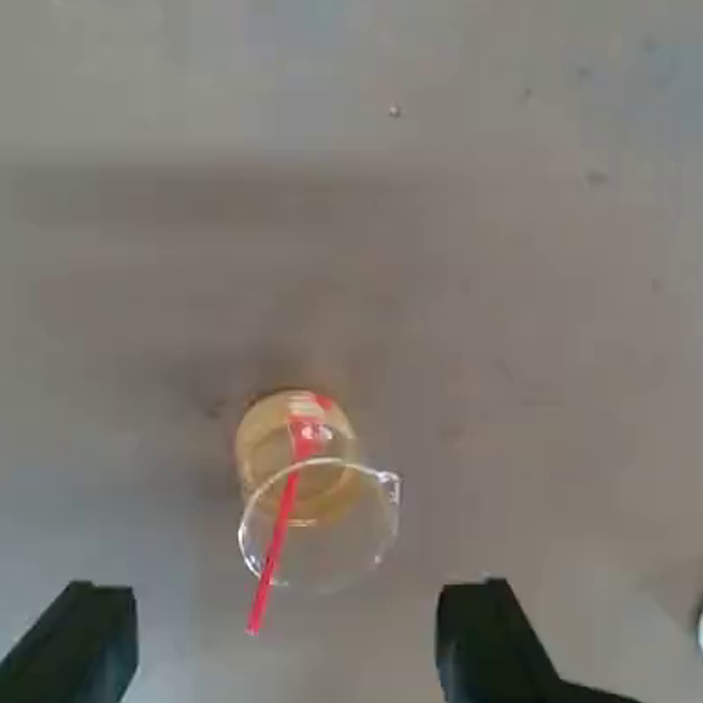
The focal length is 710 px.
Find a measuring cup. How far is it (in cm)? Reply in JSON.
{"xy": [297, 447], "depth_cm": 34.9}
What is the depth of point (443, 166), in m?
0.381
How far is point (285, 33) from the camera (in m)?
0.342
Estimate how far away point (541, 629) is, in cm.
52.4
